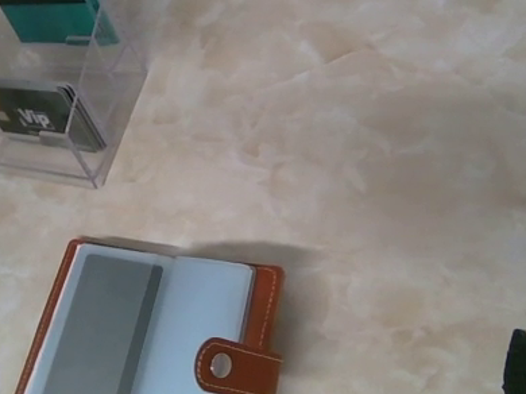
Query: Assess: does a 5 cm forward motion of the gripper leave the fingertips short of the card holder located at x=239, y=373?
Result: yes
Query: From the card holder located at x=239, y=373, is the teal credit card down or up in the frame?
Result: up
Query: Answer right or left: where is the card holder located at x=239, y=373 relative to the teal credit card in the photo?
Result: right
Query: Is the teal credit card a place that the card holder located at x=239, y=373 reaches by moving closer to the camera or farther from the camera?
Result: farther
